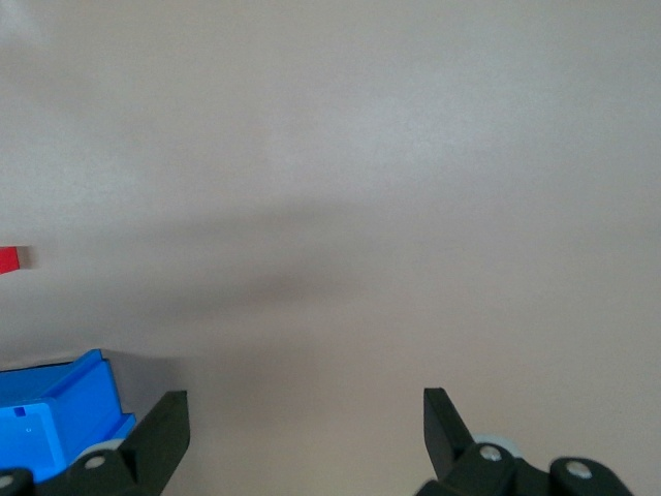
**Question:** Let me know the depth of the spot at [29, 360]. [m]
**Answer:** 0.628 m

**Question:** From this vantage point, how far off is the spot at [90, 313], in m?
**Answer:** 0.609 m

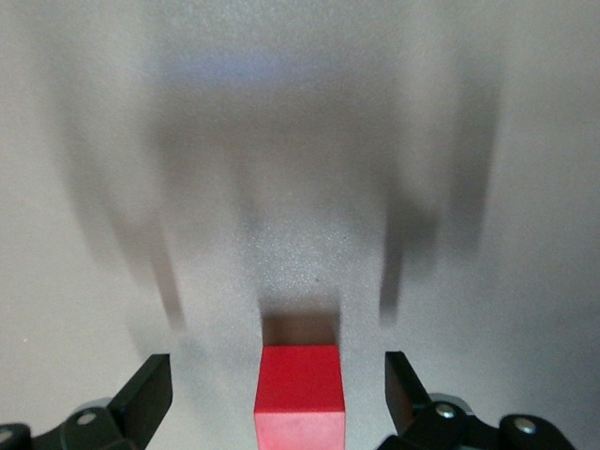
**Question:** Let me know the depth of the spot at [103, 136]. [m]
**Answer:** 0.126 m

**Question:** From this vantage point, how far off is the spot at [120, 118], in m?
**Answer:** 0.124 m

